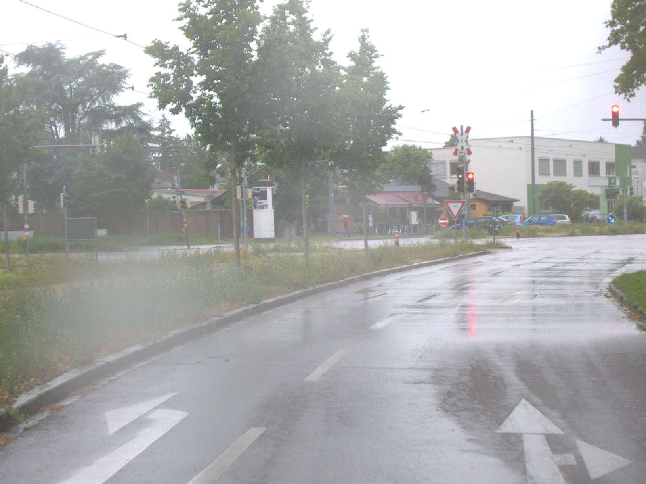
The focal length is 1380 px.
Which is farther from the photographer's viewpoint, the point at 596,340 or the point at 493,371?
the point at 596,340

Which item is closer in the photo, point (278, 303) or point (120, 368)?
point (120, 368)

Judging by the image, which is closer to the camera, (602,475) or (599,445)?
(602,475)

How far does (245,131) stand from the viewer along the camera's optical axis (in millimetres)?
26703

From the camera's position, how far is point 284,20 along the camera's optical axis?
27.0 metres

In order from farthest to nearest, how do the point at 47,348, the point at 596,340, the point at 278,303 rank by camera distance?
the point at 278,303, the point at 596,340, the point at 47,348

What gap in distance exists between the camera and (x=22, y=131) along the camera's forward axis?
38338 mm

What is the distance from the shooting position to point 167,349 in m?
15.8

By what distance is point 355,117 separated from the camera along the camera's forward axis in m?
32.8

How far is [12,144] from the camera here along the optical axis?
3827 cm

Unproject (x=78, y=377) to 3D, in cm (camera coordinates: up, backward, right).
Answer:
(-125, -1280, -226)

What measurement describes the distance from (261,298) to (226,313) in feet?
8.52

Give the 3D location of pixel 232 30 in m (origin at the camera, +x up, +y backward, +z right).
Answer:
(3.98, -26.05, -1.71)

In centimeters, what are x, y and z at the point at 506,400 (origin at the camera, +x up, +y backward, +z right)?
(-138, -1214, 160)

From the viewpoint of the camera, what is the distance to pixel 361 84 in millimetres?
39896

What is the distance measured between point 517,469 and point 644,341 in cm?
926

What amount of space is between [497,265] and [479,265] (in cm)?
68

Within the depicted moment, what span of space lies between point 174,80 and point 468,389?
1510 cm

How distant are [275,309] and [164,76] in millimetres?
5894

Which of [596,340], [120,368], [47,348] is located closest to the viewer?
[47,348]

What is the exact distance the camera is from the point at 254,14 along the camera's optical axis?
25.2 metres

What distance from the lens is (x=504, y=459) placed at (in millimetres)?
9059

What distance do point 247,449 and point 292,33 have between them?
59.8ft
